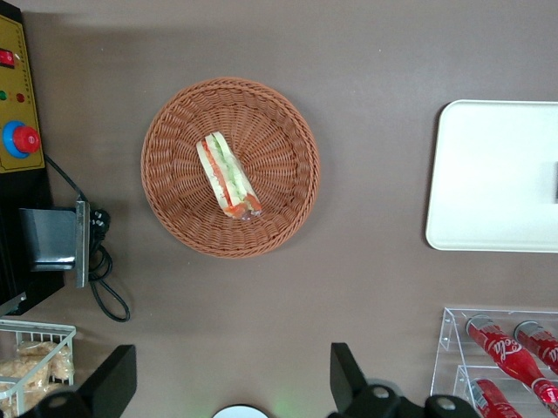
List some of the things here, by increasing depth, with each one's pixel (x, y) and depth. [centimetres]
- wrapped sandwich: [234, 194]; 49.0 cm
- red soda bottle: [509, 355]; 54.8 cm
- metal bracket: [56, 239]; 57.8 cm
- round wicker basket: [276, 148]; 57.8 cm
- white tray: [494, 184]; 60.0 cm
- red soda bottle: [537, 340]; 61.5 cm
- packaged bread: [18, 368]; 63.1 cm
- packaged bread: [62, 367]; 65.8 cm
- clear plastic bin: [459, 360]; 68.5 cm
- clear plastic bin: [12, 333]; 69.0 cm

